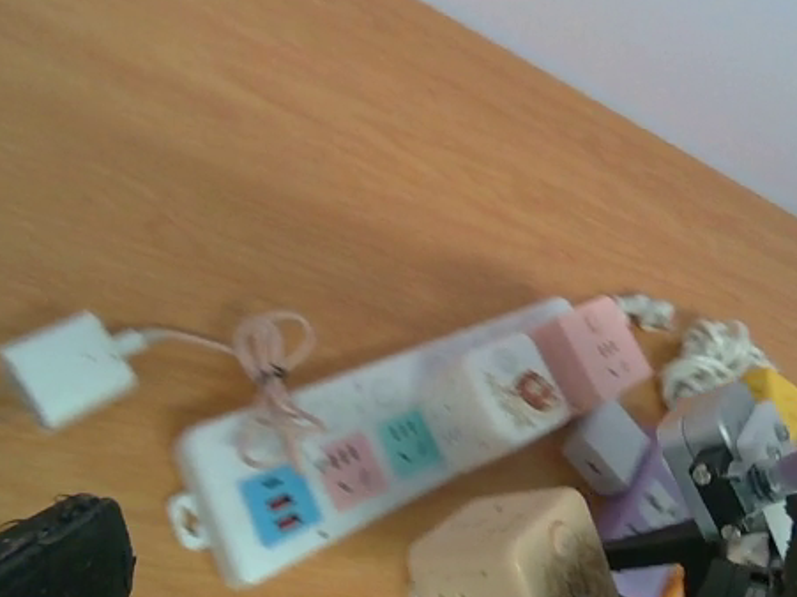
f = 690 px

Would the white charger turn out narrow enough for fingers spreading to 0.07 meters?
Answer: yes
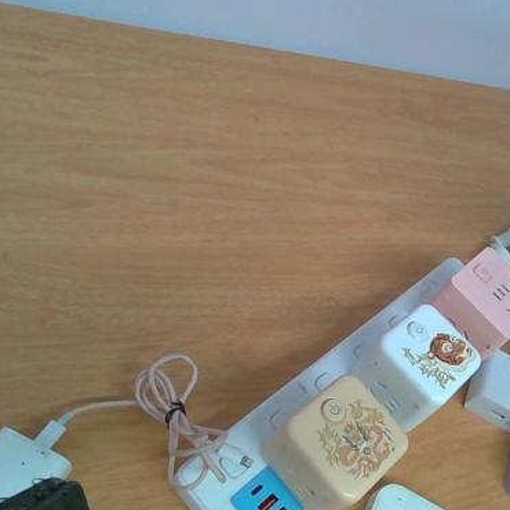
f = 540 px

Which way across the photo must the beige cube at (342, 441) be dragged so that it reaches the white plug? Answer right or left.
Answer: left
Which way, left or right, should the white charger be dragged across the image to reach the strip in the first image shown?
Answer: right
